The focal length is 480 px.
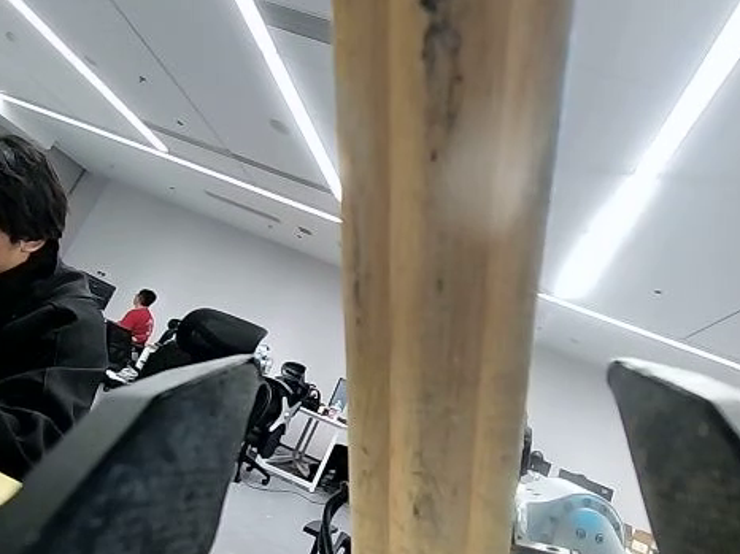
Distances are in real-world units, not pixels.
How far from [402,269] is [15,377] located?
95.4cm

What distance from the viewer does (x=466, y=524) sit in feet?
0.27

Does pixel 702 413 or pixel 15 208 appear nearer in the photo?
pixel 702 413

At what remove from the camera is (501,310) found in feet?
0.21

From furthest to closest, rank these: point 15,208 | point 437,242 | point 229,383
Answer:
point 15,208
point 229,383
point 437,242

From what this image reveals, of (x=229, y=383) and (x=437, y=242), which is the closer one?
(x=437, y=242)

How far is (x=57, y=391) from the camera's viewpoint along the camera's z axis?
32.36 inches

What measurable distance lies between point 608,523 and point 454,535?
22.6 cm

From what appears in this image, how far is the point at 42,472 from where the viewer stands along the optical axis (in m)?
0.06

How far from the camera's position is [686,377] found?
0.07m

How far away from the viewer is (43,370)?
2.707ft

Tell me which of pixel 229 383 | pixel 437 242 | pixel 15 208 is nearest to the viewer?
pixel 437 242

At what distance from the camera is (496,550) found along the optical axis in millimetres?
86

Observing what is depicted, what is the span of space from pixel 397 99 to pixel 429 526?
0.07 meters

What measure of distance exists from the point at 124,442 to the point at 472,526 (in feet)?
0.19

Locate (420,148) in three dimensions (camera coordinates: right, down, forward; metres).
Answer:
(0.007, -0.017, 0.065)

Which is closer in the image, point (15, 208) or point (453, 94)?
point (453, 94)

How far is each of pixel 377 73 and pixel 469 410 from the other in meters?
0.05

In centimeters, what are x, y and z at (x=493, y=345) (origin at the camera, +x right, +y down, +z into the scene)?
(1.7, 1.0, 6.5)

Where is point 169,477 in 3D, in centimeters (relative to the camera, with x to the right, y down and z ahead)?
(-2.8, 2.8, 6.8)

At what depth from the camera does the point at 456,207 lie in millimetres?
61

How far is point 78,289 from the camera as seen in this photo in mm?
951
